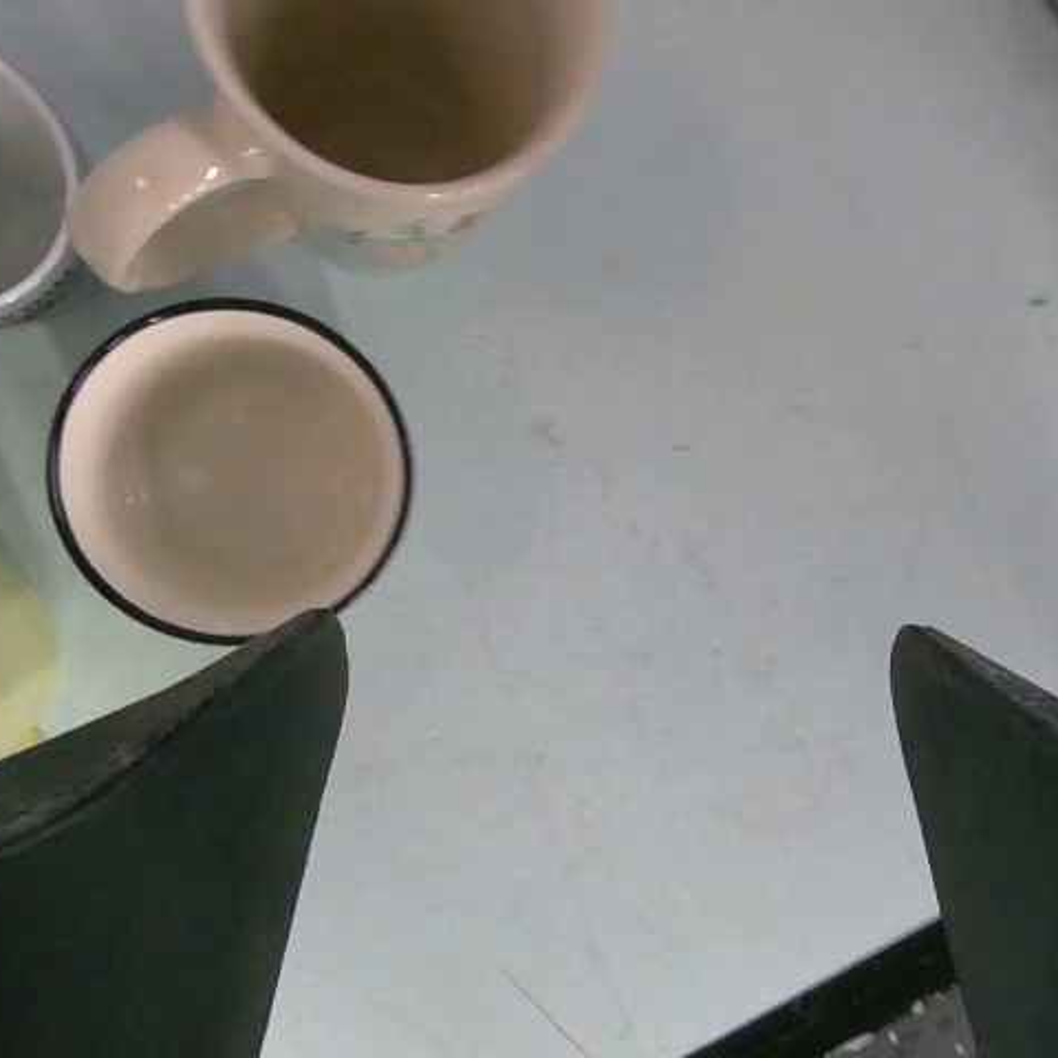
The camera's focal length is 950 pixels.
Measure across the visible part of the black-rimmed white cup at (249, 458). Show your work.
Actual size ≈ 8.7 cm
Opposite edges: (56, 523), (397, 410)
Apparent size = √((397 - 56)² + (523 - 410)²) = 359 px
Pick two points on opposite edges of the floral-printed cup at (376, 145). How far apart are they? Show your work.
Actual size ≈ 9.6 cm
Opposite edges: (122, 145), (556, 145)
Apparent size = 556 - 122 = 434 px
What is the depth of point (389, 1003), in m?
0.358
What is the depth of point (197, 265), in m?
0.259
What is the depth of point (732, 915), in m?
0.400
